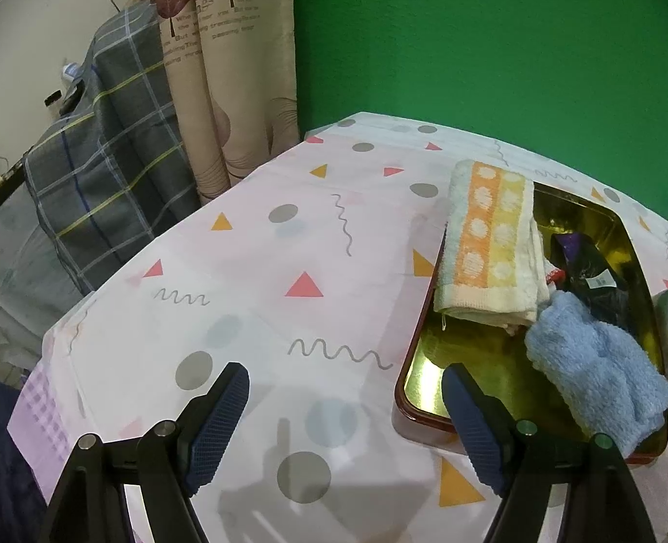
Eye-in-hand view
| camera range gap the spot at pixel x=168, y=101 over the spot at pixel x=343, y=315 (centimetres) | 33 |
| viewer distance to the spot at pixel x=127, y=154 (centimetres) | 49 |
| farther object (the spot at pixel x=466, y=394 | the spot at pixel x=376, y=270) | spot at pixel x=376, y=270 |
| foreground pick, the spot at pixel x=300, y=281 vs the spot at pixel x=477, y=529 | spot at pixel x=477, y=529 |
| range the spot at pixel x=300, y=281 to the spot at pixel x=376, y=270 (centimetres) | 6 |
